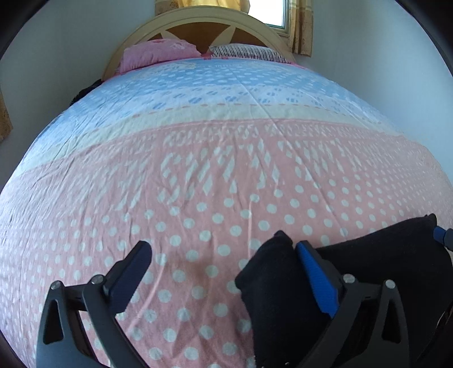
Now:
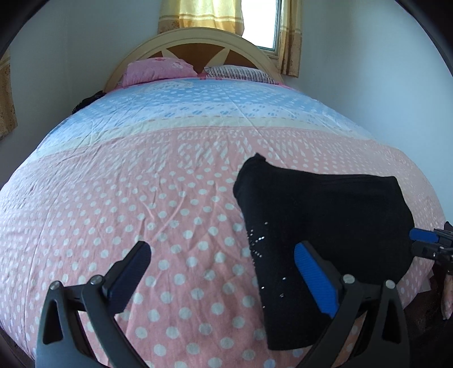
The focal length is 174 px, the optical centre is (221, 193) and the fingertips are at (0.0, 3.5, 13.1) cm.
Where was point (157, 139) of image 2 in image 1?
[136, 147]
